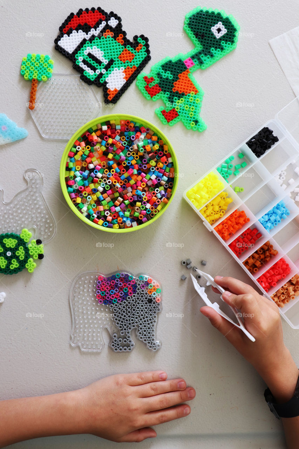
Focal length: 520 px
Query: How far is the white plastic tweezers @ 216,304 to the green plastic bowl @ 79,134? Report lengths in m.
Result: 0.231m
Query: Length of the straight line joining the point at 190,44 and the green dinosaur bead figure @ 182,67? Report lengths in m.
Result: 0.029m
Query: Compute the depth of the green plastic bowl @ 79,134 in camera coordinates. Report lengths in m.
Result: 0.544m
Query: Tell me if the white plastic tweezers @ 216,304 is nearer to the camera than 1.3m. Write 1 for yes and 0 for no.
Result: 1
Query: Is the gap between the camera and the green dinosaur bead figure @ 182,67 smaller than 0.86m? Write 1 for yes and 0 for no.
Result: 1
Query: Tell me the distance between the camera and the point at 190,44. Report lengths in m.
Result: 0.577m
